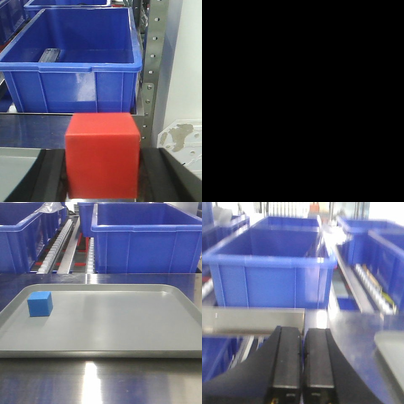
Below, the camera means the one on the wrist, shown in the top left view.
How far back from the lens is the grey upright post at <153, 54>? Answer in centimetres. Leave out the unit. 65.8
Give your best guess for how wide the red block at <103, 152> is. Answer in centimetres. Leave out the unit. 3.5
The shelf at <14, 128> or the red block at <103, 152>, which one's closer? red block
